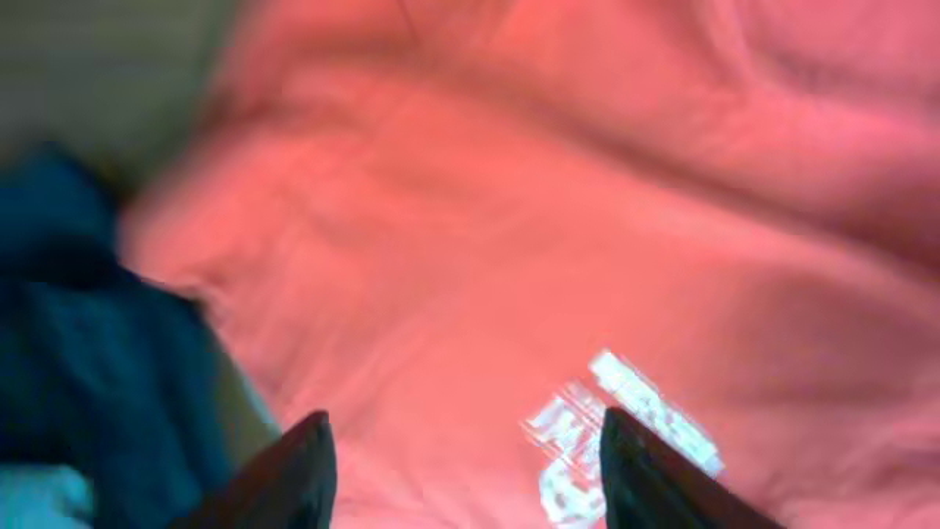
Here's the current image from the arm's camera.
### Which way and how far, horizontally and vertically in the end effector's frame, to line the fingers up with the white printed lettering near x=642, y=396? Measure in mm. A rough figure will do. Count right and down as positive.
100, 117

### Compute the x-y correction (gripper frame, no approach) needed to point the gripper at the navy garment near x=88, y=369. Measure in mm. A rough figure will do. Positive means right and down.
-175, 66

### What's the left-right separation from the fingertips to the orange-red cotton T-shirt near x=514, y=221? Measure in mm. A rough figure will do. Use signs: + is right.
23

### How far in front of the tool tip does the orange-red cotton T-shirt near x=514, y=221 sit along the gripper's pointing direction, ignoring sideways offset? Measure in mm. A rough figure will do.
164

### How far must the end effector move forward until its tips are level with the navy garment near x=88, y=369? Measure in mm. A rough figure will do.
102

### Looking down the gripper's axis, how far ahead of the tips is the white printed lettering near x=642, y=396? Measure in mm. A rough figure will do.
144

